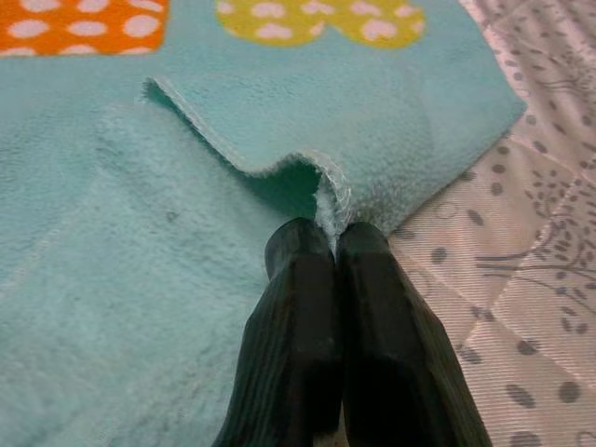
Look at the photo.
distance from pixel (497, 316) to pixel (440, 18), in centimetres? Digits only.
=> 19.5
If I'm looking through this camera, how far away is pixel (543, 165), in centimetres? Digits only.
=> 17.3
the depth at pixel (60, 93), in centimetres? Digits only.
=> 14.6
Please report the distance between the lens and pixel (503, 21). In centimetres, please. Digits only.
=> 25.5
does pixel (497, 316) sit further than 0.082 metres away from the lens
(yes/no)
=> Yes.
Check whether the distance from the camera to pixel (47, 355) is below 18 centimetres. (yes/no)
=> Yes.
